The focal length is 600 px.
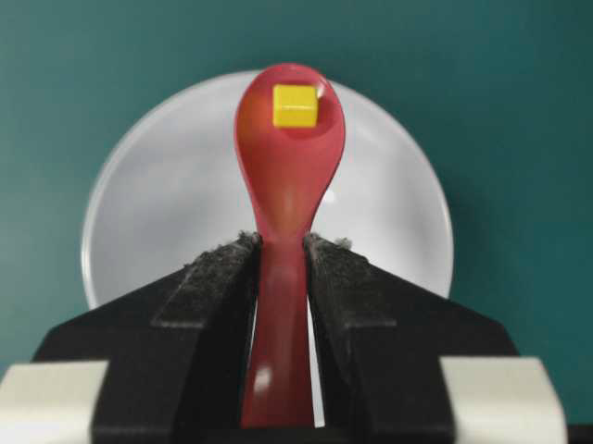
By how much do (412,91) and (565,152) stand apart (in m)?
0.090

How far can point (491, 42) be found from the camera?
346 mm

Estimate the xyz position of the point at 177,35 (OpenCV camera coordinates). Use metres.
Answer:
(-0.066, -0.112, 0.345)

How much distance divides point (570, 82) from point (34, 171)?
0.986 ft

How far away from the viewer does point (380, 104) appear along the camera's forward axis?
0.335 m

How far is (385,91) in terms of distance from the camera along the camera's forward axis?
1.106 feet

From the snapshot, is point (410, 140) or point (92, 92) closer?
point (410, 140)

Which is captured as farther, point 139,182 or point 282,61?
point 282,61

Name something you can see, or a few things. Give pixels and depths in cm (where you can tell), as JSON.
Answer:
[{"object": "white bowl", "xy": [148, 214], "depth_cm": 27.5}, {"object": "pink-red spoon", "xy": [288, 185]}]

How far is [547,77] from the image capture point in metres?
0.341

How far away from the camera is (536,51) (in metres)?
0.345

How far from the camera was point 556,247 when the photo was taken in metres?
0.315

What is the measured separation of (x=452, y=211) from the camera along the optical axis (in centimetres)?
31.9

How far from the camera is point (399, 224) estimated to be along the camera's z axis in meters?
0.281

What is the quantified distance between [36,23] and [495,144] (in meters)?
0.269

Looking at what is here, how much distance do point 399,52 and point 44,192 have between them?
21.1 centimetres

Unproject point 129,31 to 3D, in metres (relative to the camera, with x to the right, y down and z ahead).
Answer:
(-0.094, -0.115, 0.346)
